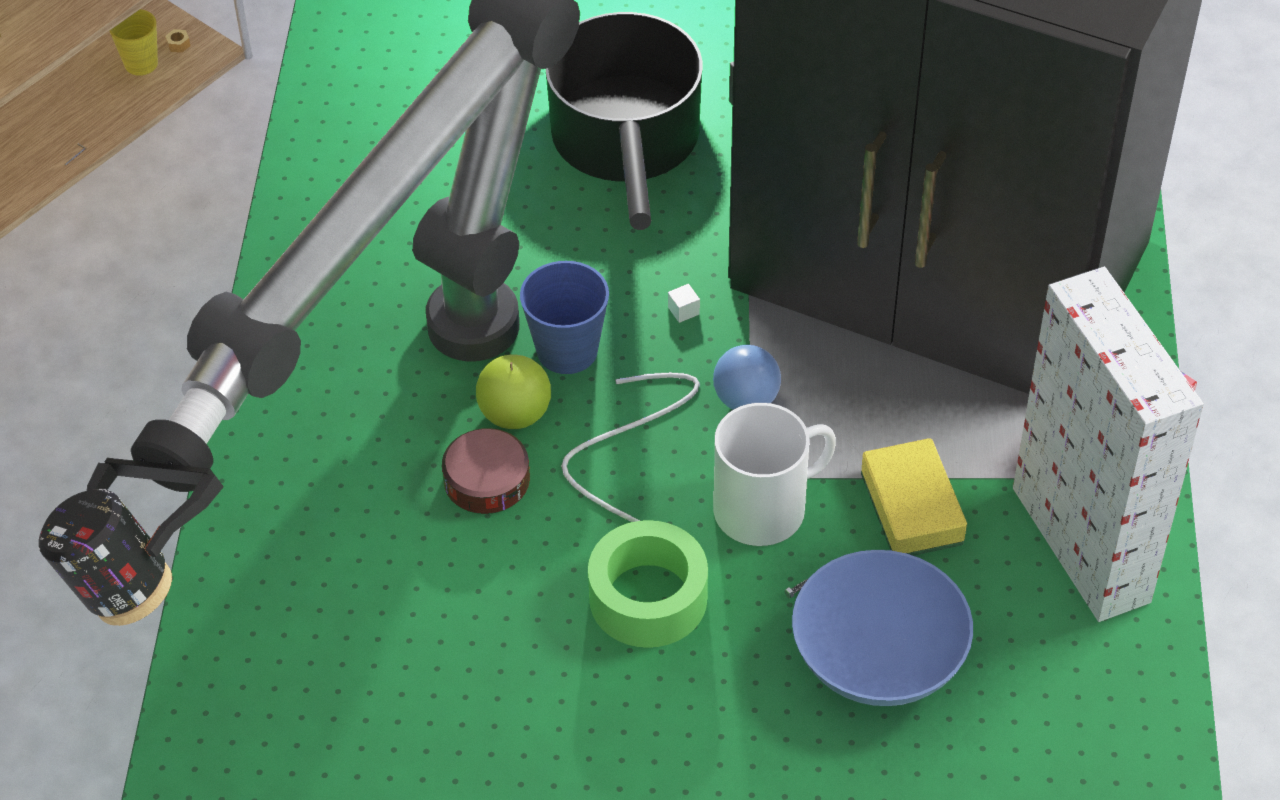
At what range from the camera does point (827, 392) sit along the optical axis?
8.220ft

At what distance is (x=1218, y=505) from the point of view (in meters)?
3.217

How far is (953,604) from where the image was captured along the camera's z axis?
7.526ft

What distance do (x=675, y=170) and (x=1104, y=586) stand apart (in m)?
0.713

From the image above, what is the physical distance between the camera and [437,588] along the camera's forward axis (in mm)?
2362

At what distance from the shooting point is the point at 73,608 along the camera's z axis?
10.284ft

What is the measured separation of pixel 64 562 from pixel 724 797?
2.024ft

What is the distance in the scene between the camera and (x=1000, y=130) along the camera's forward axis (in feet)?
7.381

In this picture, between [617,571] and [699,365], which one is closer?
[617,571]

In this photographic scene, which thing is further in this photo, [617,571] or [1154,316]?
[1154,316]

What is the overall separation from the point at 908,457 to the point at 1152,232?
0.437m

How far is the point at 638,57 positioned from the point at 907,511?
27.01 inches

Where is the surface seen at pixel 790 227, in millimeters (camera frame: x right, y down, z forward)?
(151, -173, 2478)

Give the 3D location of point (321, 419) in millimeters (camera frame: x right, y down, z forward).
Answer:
(-321, 20, 2493)

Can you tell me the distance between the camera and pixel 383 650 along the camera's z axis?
2.318 metres

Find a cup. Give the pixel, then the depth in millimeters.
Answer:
[565,314], 2550 millimeters

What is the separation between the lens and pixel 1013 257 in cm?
236.3

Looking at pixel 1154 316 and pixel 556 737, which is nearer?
pixel 556 737
